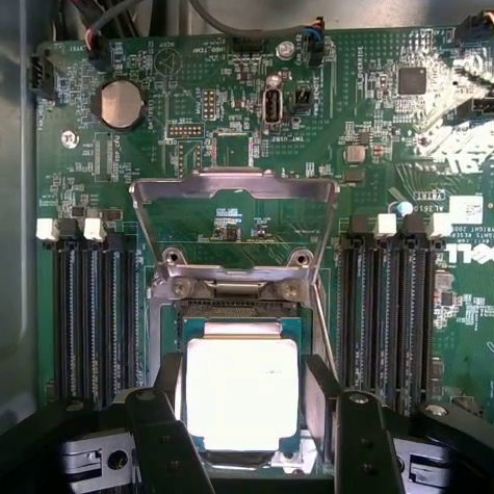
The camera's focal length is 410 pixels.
The real width of the chip at pixel <412, 78> is roughly 1.1 centimeters.
The photo places the chip at pixel <412, 78> at a depth of 16.6 centimeters.
The chip at pixel <412, 78> and the green circuit board at pixel <382, 129> sit about 2.4 centimeters from each other.
